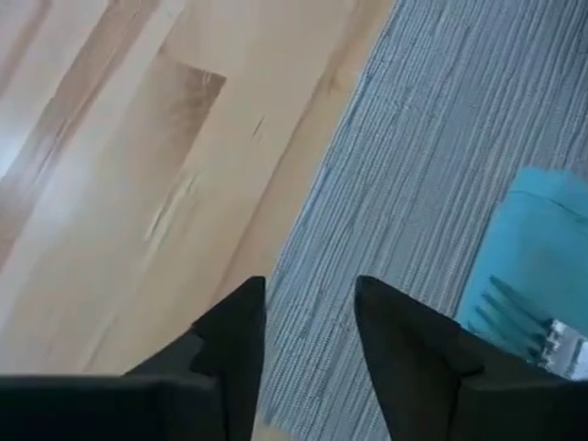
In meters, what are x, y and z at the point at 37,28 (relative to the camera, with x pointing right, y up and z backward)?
(-0.155, 0.115, -0.230)

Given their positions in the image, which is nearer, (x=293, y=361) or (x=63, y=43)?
(x=293, y=361)

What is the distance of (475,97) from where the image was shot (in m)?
0.20

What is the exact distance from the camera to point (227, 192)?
19.6 cm

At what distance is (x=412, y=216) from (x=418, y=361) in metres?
0.12

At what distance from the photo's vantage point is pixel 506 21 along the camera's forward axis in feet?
0.67

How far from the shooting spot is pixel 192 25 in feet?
0.72

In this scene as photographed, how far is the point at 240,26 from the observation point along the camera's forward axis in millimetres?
218

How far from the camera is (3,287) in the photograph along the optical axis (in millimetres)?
194

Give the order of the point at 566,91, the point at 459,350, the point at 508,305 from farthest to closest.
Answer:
the point at 566,91 → the point at 508,305 → the point at 459,350

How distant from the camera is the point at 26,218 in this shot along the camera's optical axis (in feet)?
0.66

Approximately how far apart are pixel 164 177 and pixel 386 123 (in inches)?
4.51

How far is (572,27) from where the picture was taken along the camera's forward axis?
20.0 cm

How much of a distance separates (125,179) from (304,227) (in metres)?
0.10

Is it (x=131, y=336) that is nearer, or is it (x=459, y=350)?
(x=459, y=350)

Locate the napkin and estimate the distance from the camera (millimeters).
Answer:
[578,270], 157 millimeters

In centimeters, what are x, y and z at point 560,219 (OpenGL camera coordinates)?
(10.6, 0.0, -16.2)

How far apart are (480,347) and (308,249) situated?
0.12 m
